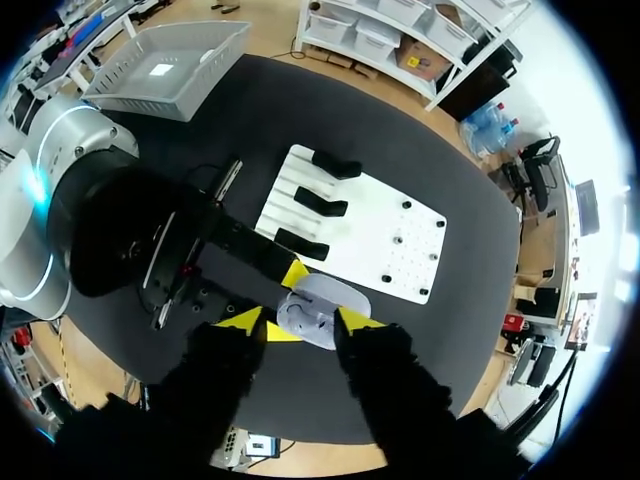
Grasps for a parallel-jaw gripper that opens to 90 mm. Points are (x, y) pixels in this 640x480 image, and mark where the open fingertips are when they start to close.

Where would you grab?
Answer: [[311, 219], [322, 192]]

